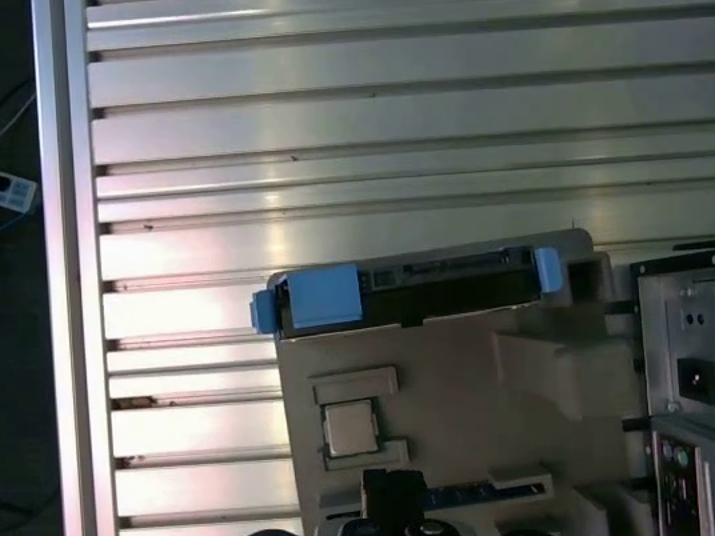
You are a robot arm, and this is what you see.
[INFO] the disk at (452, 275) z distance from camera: 20.1 centimetres.
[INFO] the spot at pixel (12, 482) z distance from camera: 116.4 centimetres.
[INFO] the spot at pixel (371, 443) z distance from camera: 33.0 centimetres.
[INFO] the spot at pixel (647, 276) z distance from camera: 34.4 centimetres.
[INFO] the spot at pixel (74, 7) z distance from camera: 37.0 centimetres.
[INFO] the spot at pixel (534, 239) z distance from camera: 35.4 centimetres.
